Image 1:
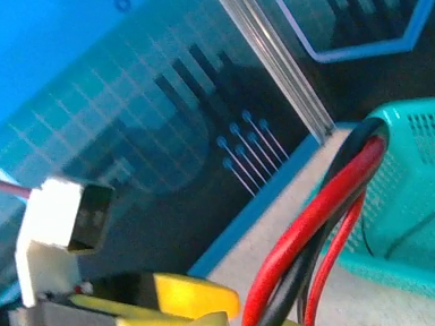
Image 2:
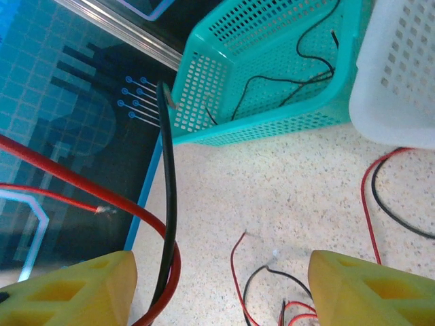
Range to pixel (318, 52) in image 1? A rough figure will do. 80 centimetres
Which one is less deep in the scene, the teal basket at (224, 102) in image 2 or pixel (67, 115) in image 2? the teal basket at (224, 102) in image 2
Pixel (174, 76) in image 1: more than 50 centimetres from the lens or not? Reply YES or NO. YES
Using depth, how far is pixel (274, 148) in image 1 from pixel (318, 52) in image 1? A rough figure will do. 21 centimetres
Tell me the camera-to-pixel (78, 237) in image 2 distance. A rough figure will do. 69 centimetres
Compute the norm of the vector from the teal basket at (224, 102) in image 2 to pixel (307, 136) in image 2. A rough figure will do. 23 centimetres
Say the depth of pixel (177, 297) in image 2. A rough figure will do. 48 centimetres
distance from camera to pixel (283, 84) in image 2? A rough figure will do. 43 centimetres
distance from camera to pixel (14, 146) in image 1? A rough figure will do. 69 centimetres
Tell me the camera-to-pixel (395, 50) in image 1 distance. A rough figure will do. 66 centimetres
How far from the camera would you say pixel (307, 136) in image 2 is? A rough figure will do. 36 centimetres
